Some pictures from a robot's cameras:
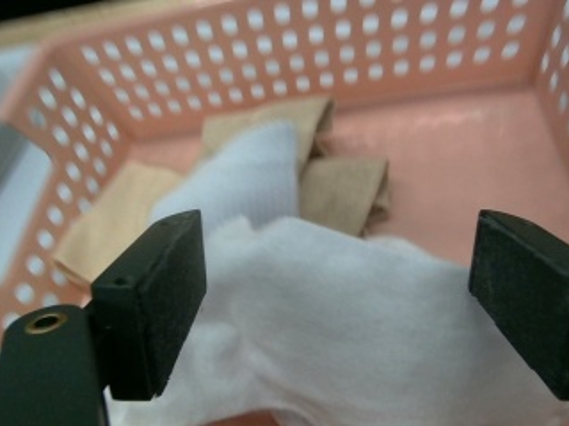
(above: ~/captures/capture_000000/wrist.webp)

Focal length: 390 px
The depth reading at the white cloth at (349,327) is 0.129 m.
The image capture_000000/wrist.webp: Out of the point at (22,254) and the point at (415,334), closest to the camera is the point at (415,334).
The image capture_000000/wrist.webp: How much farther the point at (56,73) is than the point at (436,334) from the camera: 0.129 m.
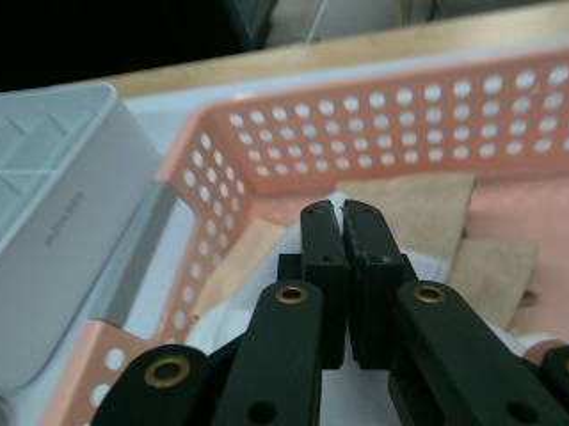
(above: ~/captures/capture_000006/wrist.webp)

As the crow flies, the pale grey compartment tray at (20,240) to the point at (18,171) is 0.118 m.
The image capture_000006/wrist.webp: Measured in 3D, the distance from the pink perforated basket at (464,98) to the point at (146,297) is 0.244 m.
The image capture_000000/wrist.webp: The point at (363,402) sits 0.129 m from the camera.
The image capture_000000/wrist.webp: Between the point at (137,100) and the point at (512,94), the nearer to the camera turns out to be the point at (512,94).
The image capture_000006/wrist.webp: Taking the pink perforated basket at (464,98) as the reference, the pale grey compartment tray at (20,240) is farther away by 0.042 m.
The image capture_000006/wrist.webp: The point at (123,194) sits 0.321 m from the camera.
